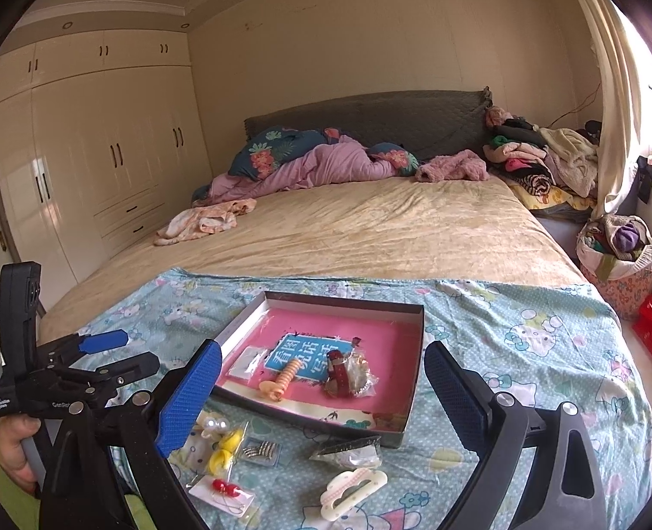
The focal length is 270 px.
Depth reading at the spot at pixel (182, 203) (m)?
2.5
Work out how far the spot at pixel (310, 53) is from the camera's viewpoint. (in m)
1.8
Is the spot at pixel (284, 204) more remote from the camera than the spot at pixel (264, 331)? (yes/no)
yes
